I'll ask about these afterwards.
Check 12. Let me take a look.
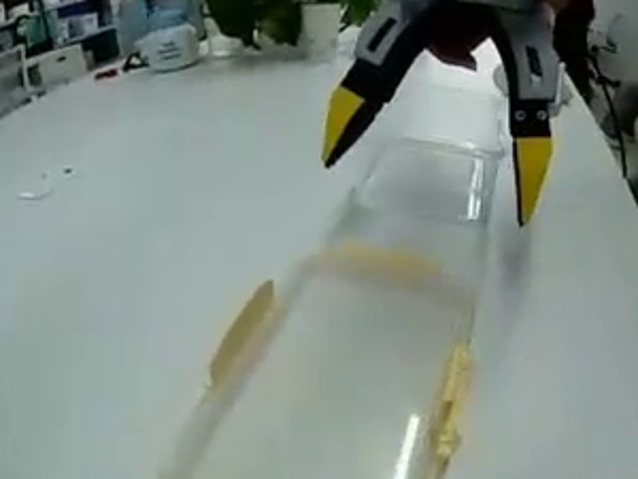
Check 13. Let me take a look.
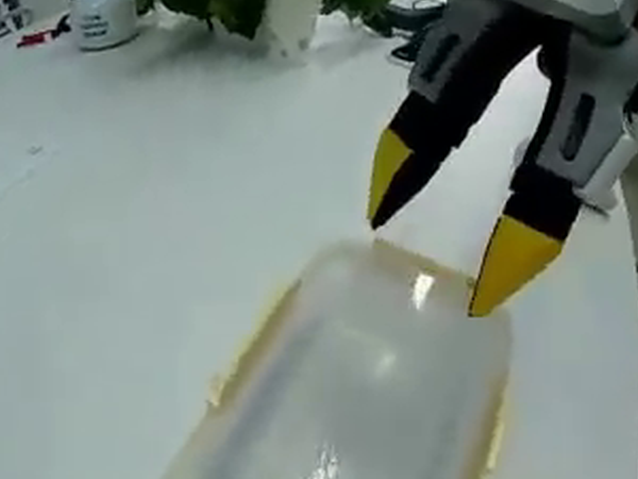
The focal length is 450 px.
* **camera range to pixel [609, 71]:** 5 inches.
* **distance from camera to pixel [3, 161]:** 16 inches.
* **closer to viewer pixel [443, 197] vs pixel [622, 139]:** Pixel [622, 139].
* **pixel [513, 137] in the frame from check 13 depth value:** 21 inches.
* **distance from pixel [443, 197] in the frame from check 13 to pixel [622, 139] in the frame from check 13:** 11 inches.
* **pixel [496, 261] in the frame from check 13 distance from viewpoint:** 7 inches.
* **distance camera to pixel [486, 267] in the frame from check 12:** 11 inches.
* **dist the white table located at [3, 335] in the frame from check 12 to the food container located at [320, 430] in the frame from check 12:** 9 inches.
